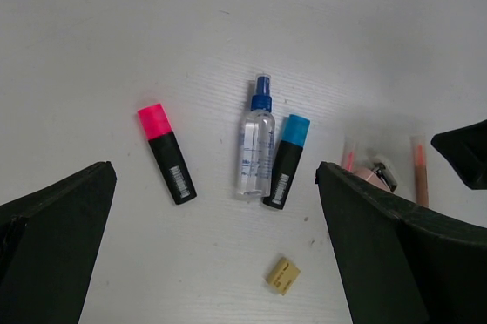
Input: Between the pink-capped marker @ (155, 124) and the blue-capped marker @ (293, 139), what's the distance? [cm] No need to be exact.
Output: 15
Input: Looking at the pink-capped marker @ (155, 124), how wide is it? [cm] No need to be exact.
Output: 3
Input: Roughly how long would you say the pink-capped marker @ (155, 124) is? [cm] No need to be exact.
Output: 10
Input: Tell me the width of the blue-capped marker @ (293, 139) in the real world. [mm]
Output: 25
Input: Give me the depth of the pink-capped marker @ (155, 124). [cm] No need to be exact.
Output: 34
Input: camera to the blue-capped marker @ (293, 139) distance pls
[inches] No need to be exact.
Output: 15
